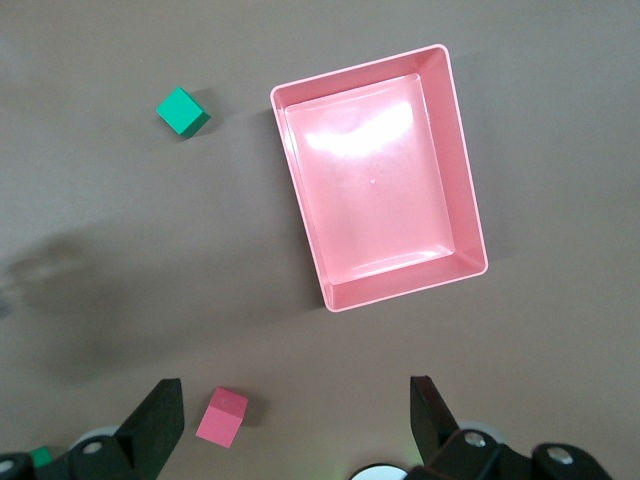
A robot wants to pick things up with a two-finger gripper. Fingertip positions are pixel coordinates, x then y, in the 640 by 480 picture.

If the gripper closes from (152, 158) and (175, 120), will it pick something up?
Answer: No

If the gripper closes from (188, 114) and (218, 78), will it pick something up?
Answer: No

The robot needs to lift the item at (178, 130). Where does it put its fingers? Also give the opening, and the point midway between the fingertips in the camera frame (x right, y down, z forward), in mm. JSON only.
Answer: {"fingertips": [[170, 130], [202, 97]], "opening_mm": 70, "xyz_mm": [-206, -193, 583]}

